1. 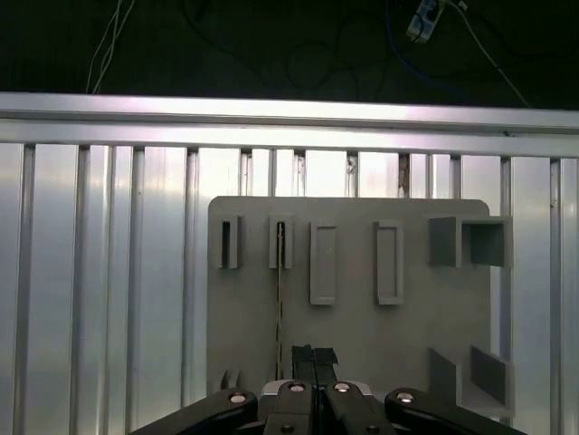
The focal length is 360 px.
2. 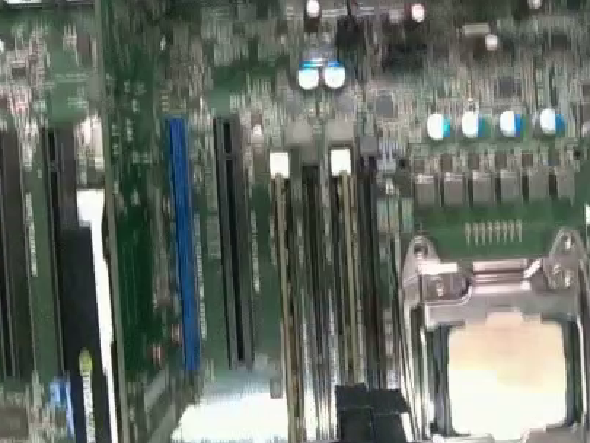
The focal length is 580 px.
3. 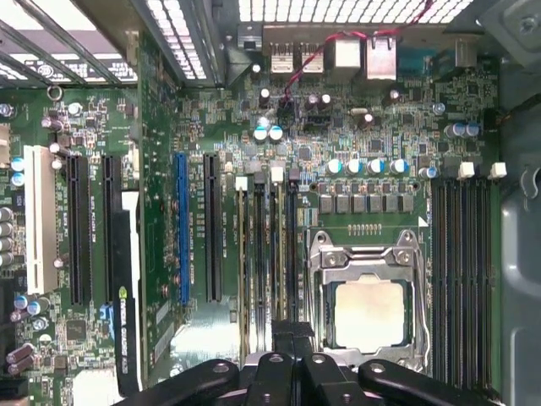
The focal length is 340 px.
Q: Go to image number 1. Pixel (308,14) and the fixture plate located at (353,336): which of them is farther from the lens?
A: pixel (308,14)
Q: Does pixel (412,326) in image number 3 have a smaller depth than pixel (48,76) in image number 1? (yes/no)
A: yes
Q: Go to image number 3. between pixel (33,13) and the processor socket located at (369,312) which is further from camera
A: the processor socket located at (369,312)
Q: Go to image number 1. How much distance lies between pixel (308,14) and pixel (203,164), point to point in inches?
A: about 41.0 inches
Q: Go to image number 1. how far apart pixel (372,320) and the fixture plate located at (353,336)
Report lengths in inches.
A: about 0.7 inches
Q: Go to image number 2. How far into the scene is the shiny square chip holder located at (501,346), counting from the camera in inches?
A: about 8.2 inches
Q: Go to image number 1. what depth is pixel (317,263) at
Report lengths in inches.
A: about 9.8 inches
